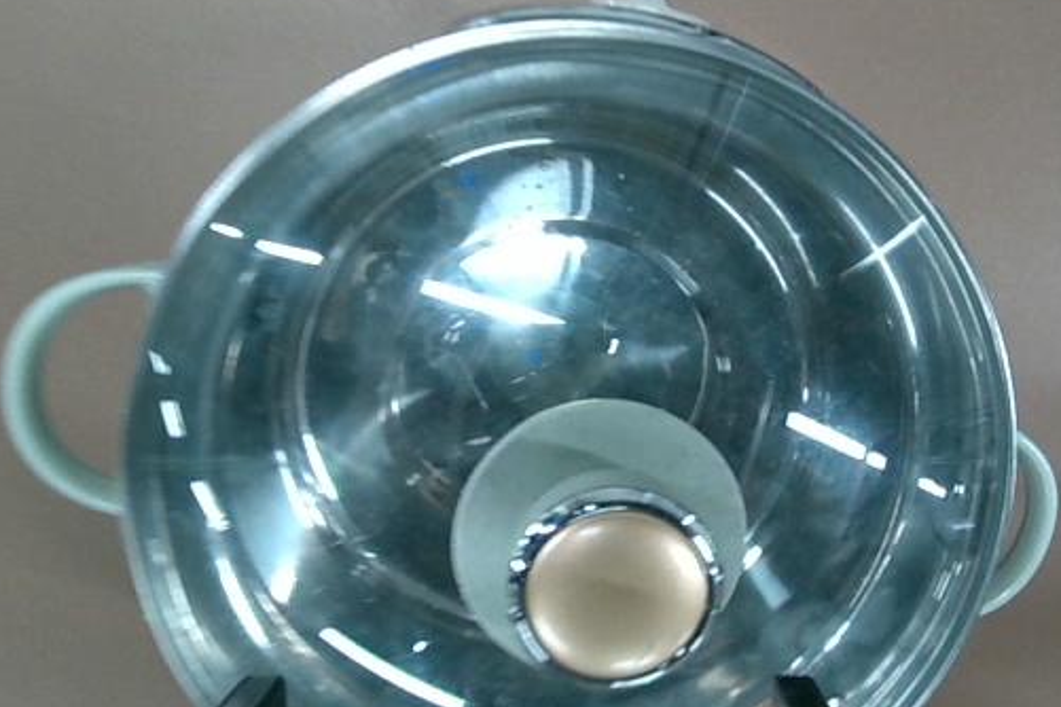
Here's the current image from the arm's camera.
i wonder if the tan knob @ x=615, y=587 is wider than 2 cm
Yes or no?
Yes

For this image, determine the depth of the tan knob @ x=615, y=587.
16.4 cm

